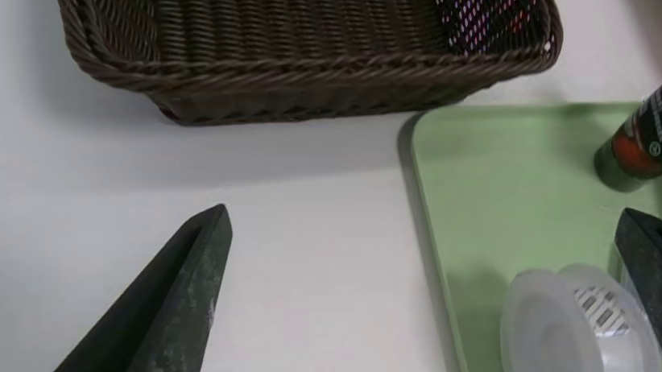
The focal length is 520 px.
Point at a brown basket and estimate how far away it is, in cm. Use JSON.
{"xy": [306, 77], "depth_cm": 29.4}
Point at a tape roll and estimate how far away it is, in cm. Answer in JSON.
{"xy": [580, 354], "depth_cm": 27.1}
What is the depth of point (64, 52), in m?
0.378
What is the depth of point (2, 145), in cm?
34.2
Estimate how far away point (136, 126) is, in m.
0.368
